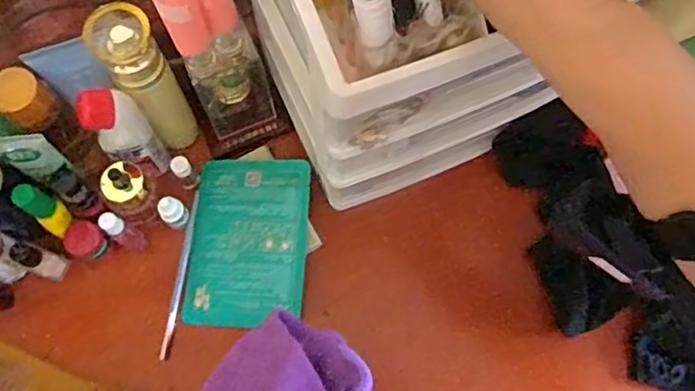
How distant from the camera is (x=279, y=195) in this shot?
21.27 inches

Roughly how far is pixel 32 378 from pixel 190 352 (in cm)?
13.5

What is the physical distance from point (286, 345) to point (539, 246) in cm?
32.6

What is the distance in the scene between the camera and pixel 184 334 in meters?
0.53

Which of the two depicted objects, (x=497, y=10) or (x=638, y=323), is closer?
(x=497, y=10)

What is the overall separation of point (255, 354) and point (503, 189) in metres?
0.33

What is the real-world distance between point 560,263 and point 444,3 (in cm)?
29.8

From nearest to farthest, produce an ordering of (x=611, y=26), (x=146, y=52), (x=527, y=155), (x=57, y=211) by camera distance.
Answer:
(x=611, y=26) → (x=146, y=52) → (x=57, y=211) → (x=527, y=155)

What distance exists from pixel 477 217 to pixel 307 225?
162 millimetres

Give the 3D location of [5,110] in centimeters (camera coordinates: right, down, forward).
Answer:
(-24.7, -6.1, 44.8)

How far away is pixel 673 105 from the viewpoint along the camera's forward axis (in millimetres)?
283

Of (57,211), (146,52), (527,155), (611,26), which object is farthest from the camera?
(527,155)

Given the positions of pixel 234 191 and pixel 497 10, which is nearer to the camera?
pixel 497 10

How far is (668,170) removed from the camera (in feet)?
0.95

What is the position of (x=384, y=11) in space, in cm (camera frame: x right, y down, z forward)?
(1.9, -9.5, 32.0)

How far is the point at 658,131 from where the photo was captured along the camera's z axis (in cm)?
28.8

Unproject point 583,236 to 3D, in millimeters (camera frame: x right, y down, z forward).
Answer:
(210, 37, 550)

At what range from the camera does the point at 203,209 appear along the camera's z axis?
552 mm

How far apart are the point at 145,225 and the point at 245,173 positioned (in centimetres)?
10.0

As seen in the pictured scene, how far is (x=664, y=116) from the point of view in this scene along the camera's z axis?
0.934 feet

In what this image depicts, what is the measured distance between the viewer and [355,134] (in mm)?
418

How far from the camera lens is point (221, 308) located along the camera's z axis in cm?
53.1

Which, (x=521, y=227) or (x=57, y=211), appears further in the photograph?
(x=521, y=227)
